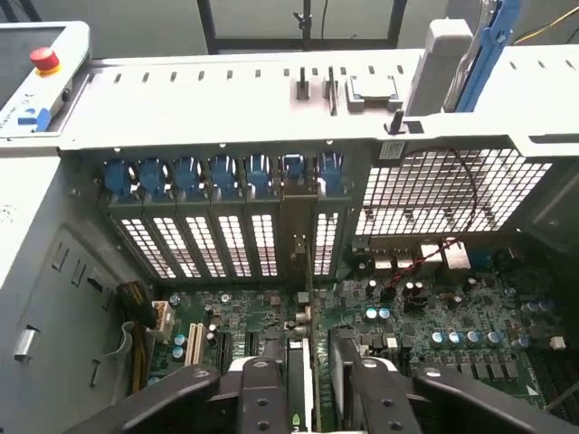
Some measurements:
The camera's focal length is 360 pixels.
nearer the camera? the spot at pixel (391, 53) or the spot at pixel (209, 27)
the spot at pixel (391, 53)
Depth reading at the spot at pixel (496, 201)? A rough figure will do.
24 cm
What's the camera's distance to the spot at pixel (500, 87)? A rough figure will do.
47 cm
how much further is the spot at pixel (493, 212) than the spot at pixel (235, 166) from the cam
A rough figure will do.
5 cm
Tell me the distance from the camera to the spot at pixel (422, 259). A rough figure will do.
26 cm
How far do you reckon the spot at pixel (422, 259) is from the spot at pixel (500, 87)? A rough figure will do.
35 cm
